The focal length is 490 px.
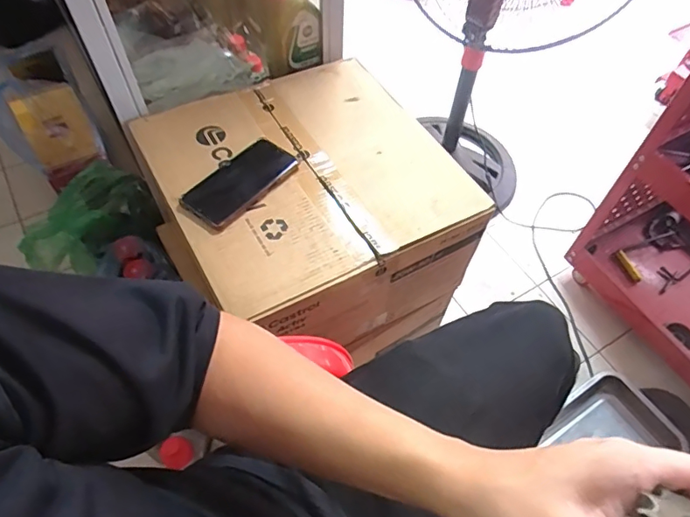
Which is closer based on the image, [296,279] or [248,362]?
[248,362]

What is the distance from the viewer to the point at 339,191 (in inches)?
27.94

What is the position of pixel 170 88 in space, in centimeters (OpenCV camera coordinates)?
(-30.7, -29.8, 87.7)

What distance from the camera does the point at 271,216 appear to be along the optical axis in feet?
2.200

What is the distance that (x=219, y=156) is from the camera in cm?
73.8

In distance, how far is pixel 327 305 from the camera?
652 mm

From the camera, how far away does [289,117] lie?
2.608 ft

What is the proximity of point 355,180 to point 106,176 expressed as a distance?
618 mm

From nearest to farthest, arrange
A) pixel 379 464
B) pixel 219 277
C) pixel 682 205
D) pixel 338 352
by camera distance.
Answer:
1. pixel 379 464
2. pixel 338 352
3. pixel 219 277
4. pixel 682 205

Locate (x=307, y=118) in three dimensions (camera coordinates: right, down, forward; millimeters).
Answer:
(-60, -226, 798)

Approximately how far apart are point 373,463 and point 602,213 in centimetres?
92.6

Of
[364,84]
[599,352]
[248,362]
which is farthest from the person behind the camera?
[599,352]

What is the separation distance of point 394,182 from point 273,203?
0.179 meters

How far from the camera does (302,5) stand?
814 mm

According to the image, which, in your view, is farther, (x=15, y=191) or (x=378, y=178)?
(x=15, y=191)

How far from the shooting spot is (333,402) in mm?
291

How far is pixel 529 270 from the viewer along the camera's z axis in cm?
124.4

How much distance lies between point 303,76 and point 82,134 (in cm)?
62.0

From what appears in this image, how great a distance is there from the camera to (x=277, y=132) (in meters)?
0.767

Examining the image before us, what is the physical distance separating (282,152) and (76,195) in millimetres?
565

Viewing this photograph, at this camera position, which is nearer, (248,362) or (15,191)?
(248,362)

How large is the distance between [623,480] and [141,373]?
242mm

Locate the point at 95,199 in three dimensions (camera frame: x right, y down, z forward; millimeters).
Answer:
(-504, -120, 1009)
